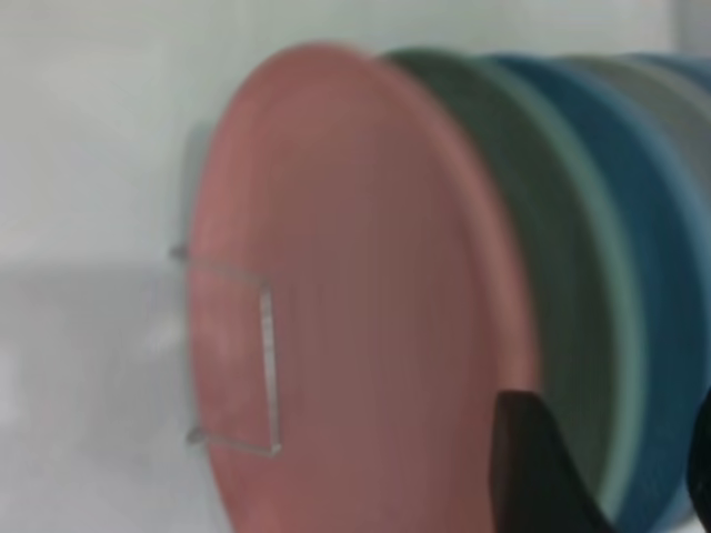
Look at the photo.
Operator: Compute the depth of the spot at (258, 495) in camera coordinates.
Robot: 30.3 cm
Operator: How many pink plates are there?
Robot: There is one pink plate.
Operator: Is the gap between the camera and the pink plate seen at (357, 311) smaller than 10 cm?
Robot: no
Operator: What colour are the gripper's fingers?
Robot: The gripper's fingers are black.
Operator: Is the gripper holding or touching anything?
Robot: The gripper's fingers are right by the plates, but it's not clear whether they are touching any.
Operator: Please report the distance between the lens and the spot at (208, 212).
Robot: 30.7 cm
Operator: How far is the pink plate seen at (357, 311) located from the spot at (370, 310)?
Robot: 0.9 cm
